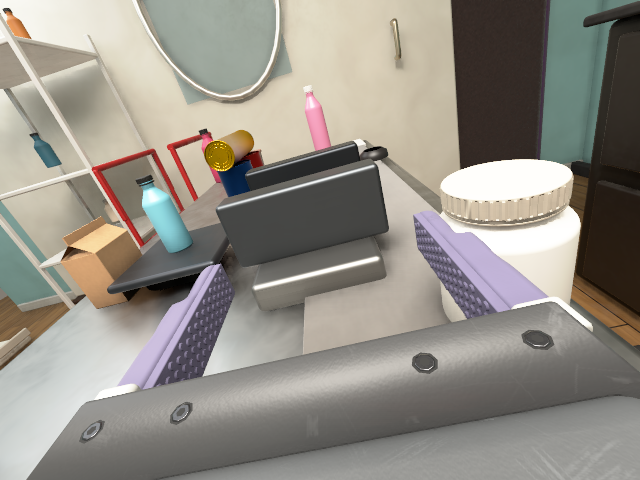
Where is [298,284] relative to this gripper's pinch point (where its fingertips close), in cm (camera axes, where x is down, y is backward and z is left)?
(4.3, -18.2, 2.4)

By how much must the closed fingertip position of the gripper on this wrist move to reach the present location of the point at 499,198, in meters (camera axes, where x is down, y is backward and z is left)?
(-0.033, -0.021, -0.108)

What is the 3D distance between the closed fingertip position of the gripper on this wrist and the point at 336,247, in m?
0.22

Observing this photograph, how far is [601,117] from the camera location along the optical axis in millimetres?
966

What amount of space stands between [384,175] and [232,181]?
1.135 feet

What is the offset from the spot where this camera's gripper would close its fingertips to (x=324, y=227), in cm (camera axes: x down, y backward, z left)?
(-2.4, -20.5, -0.6)

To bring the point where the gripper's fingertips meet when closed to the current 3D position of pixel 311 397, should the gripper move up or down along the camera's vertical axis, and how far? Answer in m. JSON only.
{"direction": "down", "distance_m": 0.022}

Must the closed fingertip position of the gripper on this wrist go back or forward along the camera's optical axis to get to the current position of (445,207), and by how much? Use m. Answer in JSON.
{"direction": "forward", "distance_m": 0.057}

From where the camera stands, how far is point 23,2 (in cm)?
157.6

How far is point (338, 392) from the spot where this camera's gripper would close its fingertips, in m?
0.10

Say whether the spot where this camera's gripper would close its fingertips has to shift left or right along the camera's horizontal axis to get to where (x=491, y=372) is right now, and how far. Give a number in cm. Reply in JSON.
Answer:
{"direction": "right", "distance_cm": 3.0}

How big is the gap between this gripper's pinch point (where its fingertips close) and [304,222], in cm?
20.5

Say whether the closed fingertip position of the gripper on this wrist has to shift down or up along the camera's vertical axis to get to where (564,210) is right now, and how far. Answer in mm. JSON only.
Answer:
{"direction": "up", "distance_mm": 27}

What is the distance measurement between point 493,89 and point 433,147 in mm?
480

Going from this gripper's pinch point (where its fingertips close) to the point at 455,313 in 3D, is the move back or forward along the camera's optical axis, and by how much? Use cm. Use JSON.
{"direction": "forward", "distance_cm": 8.2}

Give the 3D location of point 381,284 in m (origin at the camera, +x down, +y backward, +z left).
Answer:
(0.050, -0.326, -0.069)

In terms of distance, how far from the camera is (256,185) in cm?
50.5

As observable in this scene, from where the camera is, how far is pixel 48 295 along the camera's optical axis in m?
2.52

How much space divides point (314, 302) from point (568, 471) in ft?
0.98

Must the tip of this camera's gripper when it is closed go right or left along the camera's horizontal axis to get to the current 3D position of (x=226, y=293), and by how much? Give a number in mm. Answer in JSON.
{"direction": "left", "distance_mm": 48}
